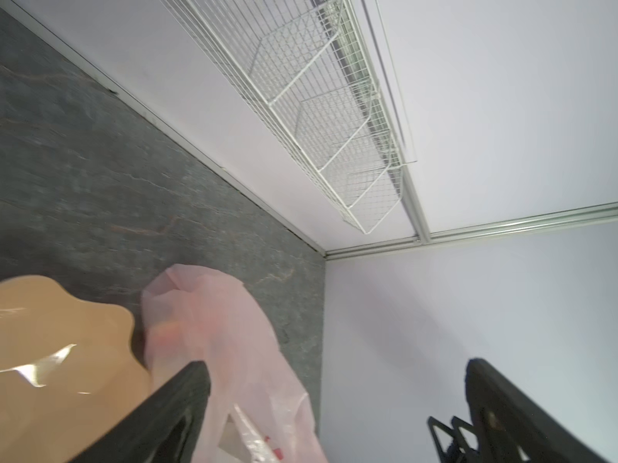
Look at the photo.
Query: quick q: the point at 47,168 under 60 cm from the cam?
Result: yes
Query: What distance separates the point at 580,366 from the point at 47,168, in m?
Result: Roughly 1.123 m in a straight line.
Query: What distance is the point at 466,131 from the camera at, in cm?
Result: The depth is 49.5 cm.
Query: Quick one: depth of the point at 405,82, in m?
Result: Somewhere near 0.419 m.
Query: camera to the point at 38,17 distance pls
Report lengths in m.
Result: It's 0.384 m away.
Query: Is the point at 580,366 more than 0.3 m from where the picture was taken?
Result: yes
